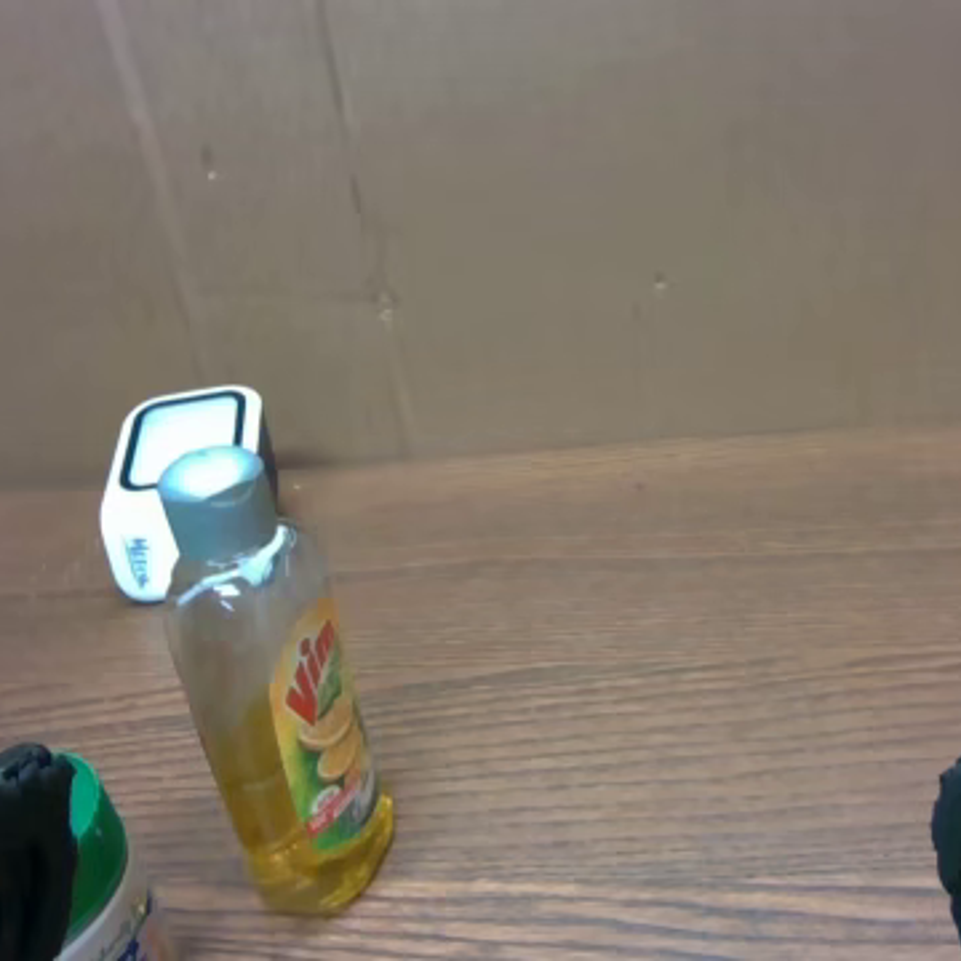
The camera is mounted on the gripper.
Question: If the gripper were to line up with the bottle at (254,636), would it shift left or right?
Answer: Pretty sure it's left.

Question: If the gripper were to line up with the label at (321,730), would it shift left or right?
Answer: Pretty sure it's left.

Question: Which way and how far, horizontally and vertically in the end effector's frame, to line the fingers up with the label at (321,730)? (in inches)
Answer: Move 2.6 in left and 4.7 in down.

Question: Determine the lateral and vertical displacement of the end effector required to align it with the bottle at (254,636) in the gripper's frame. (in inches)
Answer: You'd move 3.2 in left and 3.2 in down.

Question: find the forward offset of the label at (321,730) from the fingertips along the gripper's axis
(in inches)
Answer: About 5.8 in, forward only.

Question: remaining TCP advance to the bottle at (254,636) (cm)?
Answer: 14.5 cm or so.

